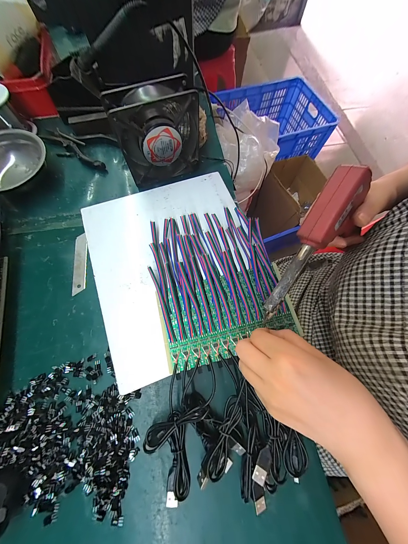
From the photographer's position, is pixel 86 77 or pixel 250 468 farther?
pixel 86 77

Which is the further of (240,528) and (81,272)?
(81,272)

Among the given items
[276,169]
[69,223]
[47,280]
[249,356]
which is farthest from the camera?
[276,169]

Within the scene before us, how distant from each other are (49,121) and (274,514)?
694 millimetres

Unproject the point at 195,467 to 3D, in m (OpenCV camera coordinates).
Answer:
(-0.009, 0.221, 0.209)

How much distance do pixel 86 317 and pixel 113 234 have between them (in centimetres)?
12.3

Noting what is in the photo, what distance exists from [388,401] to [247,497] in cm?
16.9

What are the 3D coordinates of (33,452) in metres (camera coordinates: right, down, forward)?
(-0.188, 0.198, 0.204)

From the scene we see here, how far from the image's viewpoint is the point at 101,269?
0.245 metres

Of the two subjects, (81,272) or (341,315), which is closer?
(341,315)

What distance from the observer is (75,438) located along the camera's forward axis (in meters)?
0.212

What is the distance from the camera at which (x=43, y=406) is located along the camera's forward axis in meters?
0.222

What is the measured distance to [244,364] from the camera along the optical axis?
0.182 meters

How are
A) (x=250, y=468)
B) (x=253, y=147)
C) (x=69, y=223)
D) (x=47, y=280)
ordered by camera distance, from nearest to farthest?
(x=250, y=468) → (x=47, y=280) → (x=69, y=223) → (x=253, y=147)

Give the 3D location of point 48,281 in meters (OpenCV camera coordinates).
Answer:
(-0.227, 0.014, 0.271)

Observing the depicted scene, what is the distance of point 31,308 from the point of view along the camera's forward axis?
0.850 feet

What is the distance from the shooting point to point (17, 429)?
21.0 cm

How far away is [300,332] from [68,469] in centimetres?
30.3

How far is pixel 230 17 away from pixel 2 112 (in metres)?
1.237

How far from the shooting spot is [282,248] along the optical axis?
1.042 metres

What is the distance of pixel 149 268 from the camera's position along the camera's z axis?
0.763 ft

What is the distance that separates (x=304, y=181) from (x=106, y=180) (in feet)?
3.735

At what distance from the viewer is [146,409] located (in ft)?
0.746
